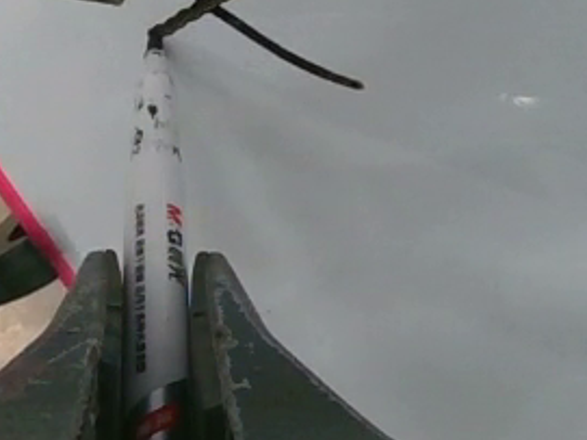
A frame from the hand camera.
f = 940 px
Is the spot at (310, 102) more distant from the camera than 8 cm? Return a boolean.
True
Is there a marker in view? Return a boolean.
True
